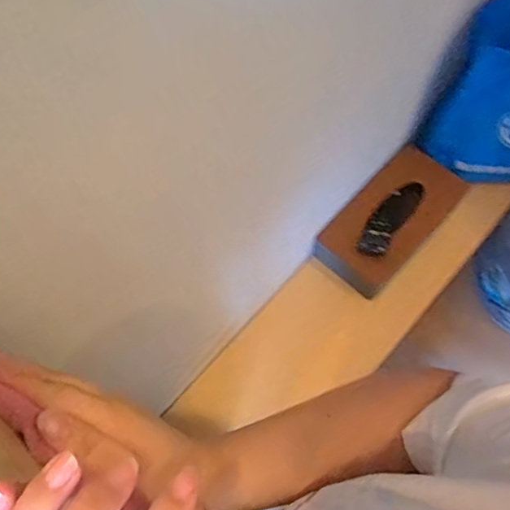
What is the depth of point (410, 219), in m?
0.85
